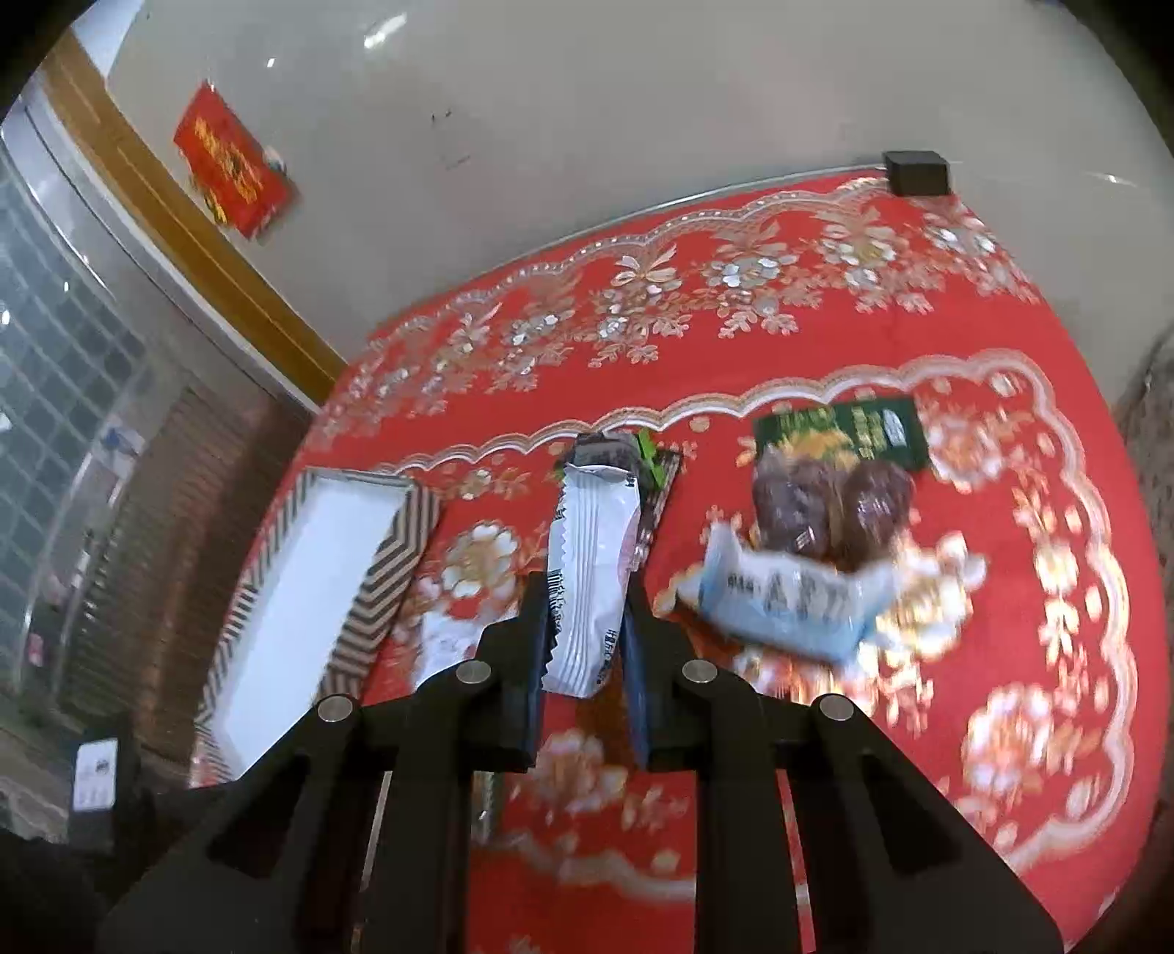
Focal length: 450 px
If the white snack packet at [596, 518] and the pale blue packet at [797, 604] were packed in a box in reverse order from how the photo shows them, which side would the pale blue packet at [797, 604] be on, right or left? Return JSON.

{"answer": "left"}

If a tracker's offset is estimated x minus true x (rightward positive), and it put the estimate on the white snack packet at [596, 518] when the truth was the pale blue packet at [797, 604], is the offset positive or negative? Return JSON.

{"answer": "negative"}

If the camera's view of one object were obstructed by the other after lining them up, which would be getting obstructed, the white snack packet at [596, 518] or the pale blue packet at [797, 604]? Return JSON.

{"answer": "the pale blue packet"}

